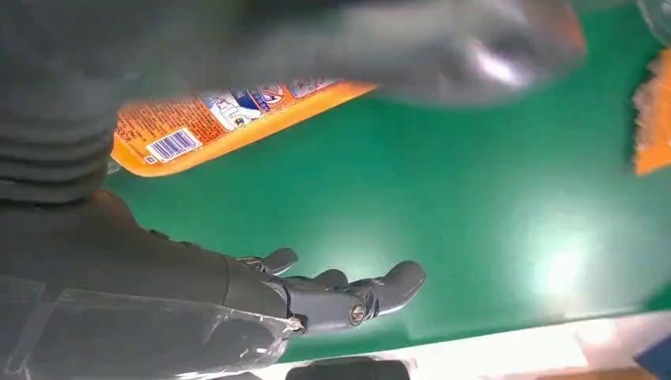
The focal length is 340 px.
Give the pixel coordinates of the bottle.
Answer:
(230, 119)

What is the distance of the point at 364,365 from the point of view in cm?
68.6
